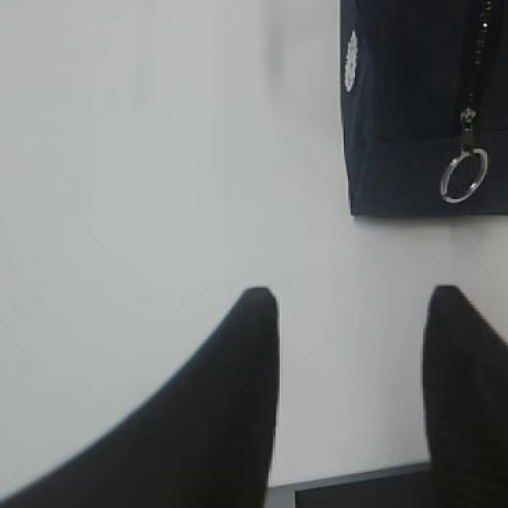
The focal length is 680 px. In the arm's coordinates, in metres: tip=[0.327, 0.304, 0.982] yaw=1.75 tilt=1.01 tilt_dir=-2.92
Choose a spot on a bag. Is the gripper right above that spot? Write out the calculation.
Bag: pixel (482, 24)
Where the gripper would land: below the image
Gap right in the image ≈ 0.050 m
Gap up in the image ≈ 0.169 m
Image right, in the arm's axes = (cos(yaw), sin(yaw)) = (cos(1.75), sin(1.75)) = (-0.178, 0.984)
Image up, in the arm's axes = (-sin(yaw), cos(yaw)) = (-0.984, -0.178)
Move = gap right × image right + gap up × image up = 0.050 × (-0.178, 0.984) + 0.169 × (-0.984, -0.178) = (-0.175, 0.019) m
New position = tip + move = (0.327, 0.304) + (-0.175, 0.019) = (0.152, 0.323) m
Length of the move = √((-0.175)² + 0.019²) = 0.176 m
Lined up (within 0.02 m)? 0.176 ≥ 0.02, so no
